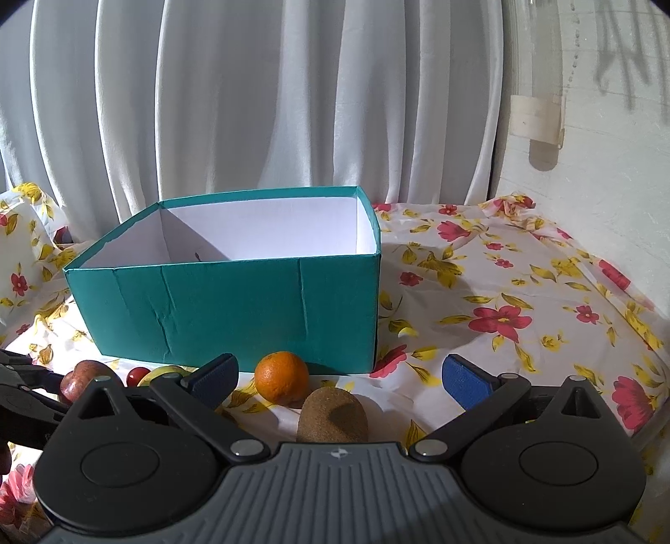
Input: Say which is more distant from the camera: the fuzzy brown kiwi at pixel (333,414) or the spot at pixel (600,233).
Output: the spot at pixel (600,233)
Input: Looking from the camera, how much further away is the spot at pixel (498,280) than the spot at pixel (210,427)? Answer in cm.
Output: 32.5 cm
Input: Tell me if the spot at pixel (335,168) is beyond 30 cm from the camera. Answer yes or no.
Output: yes
